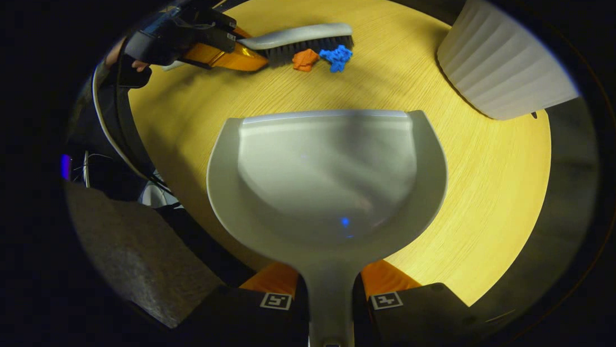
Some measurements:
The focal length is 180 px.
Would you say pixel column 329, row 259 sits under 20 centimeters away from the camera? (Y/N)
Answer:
Y
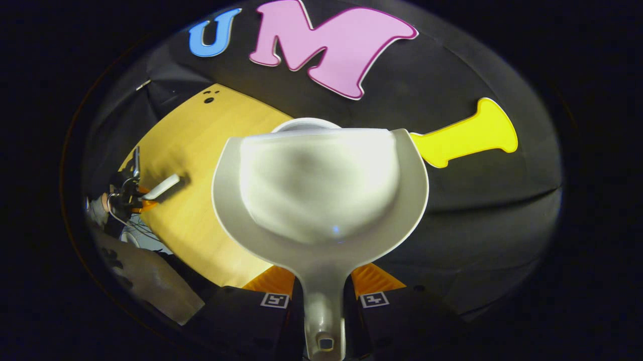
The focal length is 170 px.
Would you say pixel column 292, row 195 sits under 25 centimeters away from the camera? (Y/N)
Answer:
Y
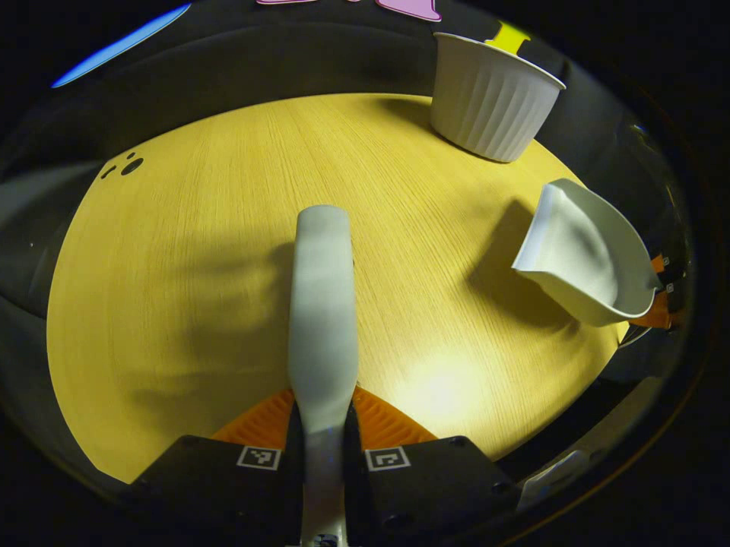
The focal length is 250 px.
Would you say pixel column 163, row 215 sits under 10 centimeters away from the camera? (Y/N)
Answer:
N
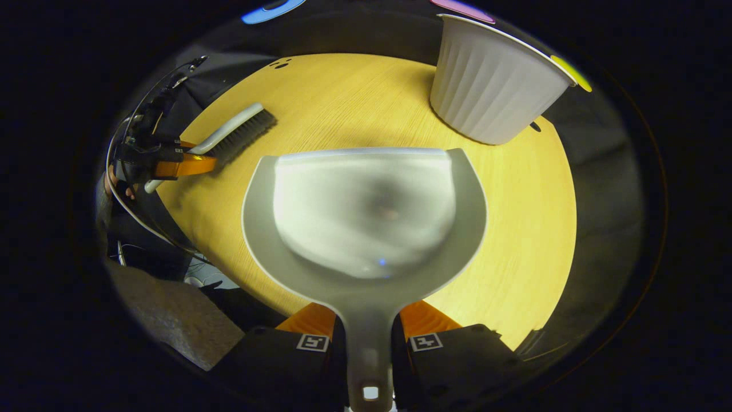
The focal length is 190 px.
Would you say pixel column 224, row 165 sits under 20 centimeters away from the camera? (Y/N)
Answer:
N
